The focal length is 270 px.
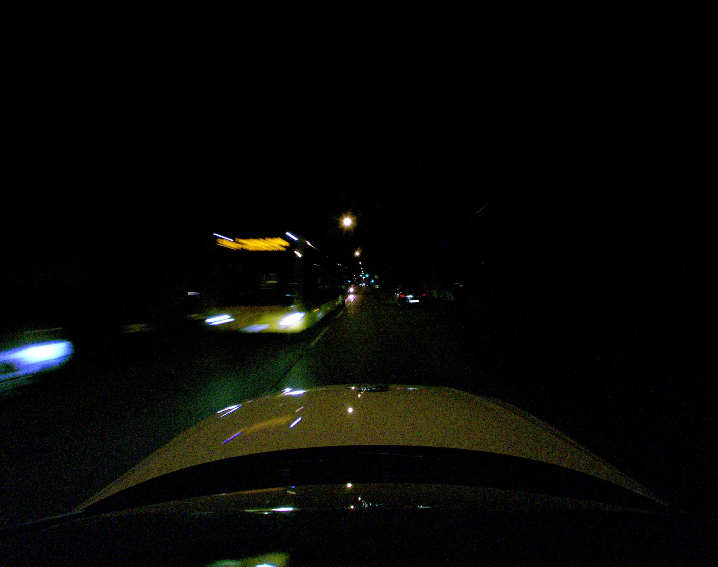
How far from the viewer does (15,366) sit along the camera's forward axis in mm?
3868

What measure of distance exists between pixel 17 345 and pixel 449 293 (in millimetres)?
18686

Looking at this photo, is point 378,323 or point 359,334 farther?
point 378,323

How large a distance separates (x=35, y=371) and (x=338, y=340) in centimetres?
542

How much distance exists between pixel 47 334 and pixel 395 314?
1134 centimetres

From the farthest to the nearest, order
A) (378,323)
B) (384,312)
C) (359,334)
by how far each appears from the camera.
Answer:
1. (384,312)
2. (378,323)
3. (359,334)

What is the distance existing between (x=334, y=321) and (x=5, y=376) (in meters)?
8.37

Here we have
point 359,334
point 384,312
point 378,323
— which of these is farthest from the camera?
point 384,312

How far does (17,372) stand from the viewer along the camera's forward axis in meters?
3.92

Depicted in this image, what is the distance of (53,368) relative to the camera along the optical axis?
14.5ft

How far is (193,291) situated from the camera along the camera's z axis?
44.1 ft

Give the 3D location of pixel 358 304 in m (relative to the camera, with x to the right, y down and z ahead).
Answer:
(-0.41, 1.71, 20.37)

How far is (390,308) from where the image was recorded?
1643 cm

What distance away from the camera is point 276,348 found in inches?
263

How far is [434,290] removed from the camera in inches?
913

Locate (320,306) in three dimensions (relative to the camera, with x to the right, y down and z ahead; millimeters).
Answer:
(-1677, 937, 10430)

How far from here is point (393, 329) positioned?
361 inches

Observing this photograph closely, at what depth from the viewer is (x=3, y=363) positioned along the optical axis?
3726 millimetres

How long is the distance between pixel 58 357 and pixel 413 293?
13.7 metres

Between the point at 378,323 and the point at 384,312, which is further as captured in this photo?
the point at 384,312

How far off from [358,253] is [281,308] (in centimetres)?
5233

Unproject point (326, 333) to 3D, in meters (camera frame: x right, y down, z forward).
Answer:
(-1.19, 1.60, 8.45)
